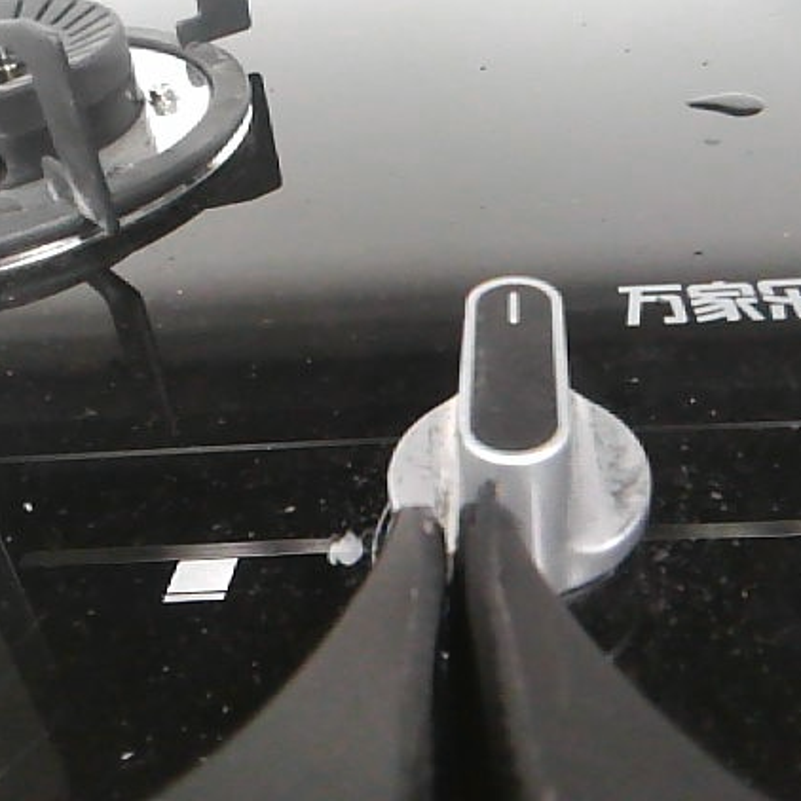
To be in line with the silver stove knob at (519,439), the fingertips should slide 1 centimeter to the right.
